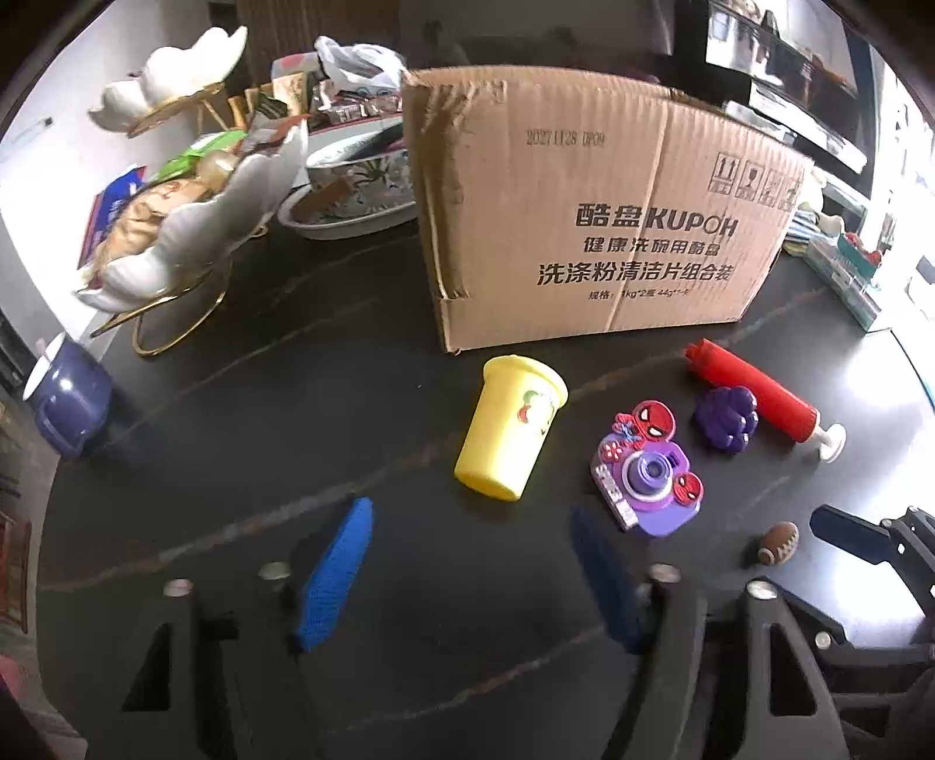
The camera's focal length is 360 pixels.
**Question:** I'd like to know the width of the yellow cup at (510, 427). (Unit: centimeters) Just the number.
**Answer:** 3.3

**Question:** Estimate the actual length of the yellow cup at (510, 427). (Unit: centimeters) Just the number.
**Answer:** 6.3

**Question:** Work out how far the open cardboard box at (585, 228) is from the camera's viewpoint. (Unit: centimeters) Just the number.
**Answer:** 14.7

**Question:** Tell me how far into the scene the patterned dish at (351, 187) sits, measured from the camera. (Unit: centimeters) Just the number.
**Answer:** 28.4

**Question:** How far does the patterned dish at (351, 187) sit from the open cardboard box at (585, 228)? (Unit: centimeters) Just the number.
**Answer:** 24.8

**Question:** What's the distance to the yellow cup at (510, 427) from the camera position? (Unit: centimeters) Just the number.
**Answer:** 14.7

